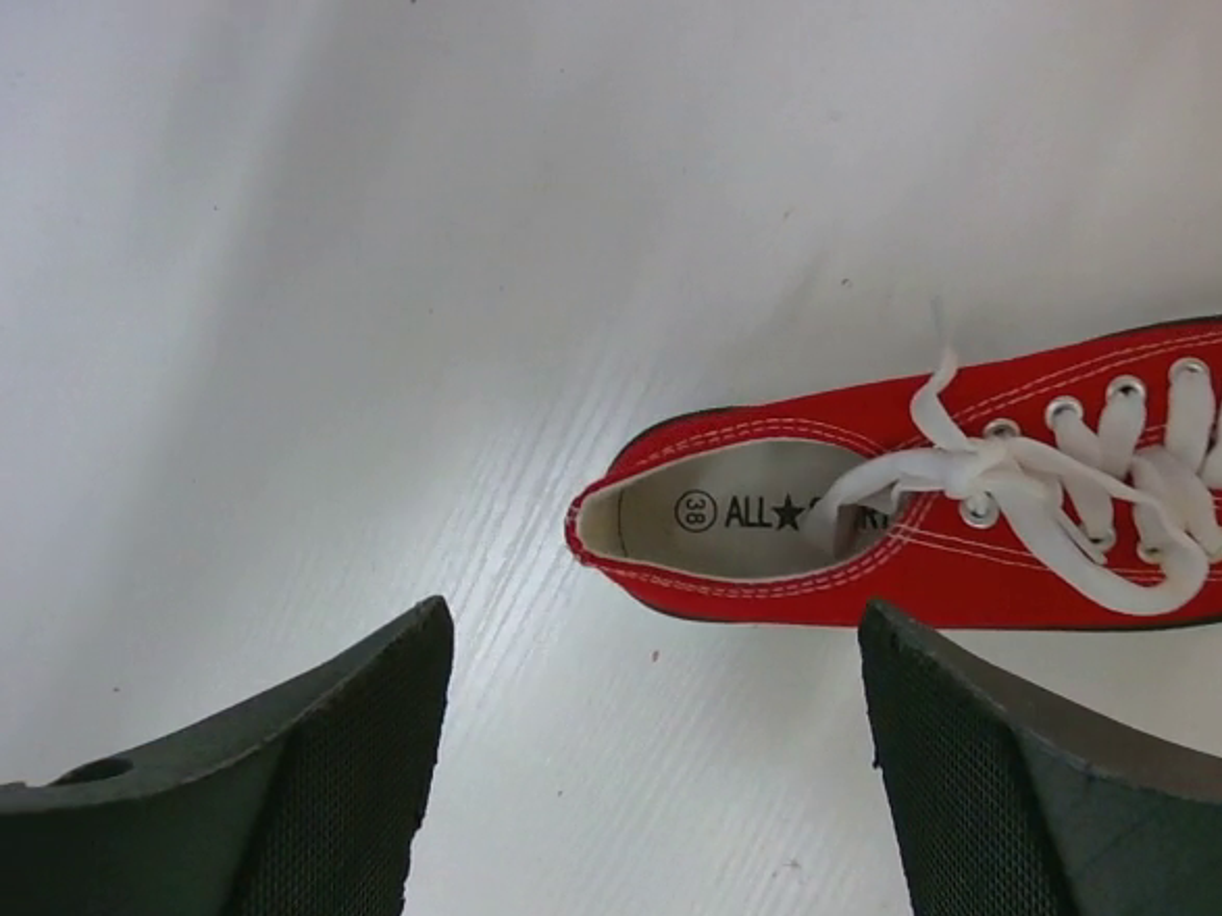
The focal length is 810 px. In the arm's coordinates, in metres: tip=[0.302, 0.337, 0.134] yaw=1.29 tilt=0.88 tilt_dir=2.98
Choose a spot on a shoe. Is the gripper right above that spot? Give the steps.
Shoe: at (950, 494)
Spot straight below the gripper: (685, 584)
Gap right in the picture ≈ 0.065 m
Gap up in the picture ≈ 0.022 m
Picture right, in the arm's axes = (cos(yaw), sin(yaw)) = (cos(1.29), sin(1.29)) = (0.277, 0.961)
Picture up, in the arm's axes = (-sin(yaw), cos(yaw)) = (-0.961, 0.277)
Move = gap right · picture right + gap up · picture up = 0.065 · (0.277, 0.961) + 0.022 · (-0.961, 0.277) = (-0.003, 0.069) m
Target = tip + move = (0.302, 0.337) + (-0.003, 0.069) = (0.299, 0.406) m
Length of the move = √((-0.003)² + 0.069²) = 0.069 m
Lined up (within 0.02 m)? 0.069 ≥ 0.02, so no
